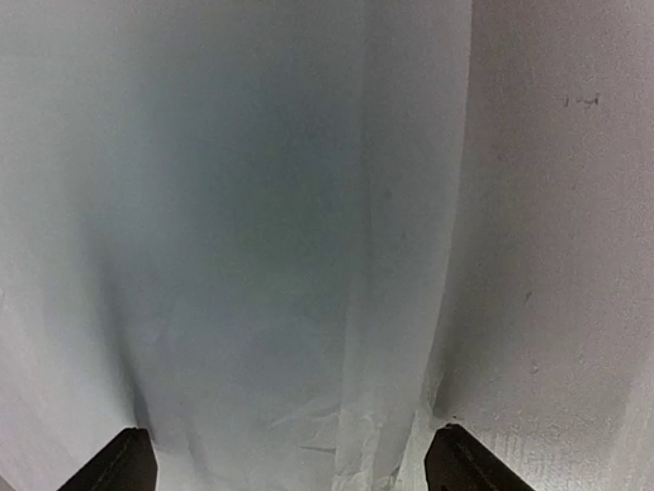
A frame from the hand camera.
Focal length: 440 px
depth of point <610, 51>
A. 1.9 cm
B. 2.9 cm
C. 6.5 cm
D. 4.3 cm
C
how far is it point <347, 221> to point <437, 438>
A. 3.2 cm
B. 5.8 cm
B
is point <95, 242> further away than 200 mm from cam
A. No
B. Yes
A
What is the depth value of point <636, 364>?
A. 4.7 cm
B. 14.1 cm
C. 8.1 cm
C
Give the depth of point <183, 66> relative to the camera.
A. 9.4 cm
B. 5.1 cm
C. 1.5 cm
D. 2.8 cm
A
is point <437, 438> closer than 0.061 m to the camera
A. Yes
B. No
B
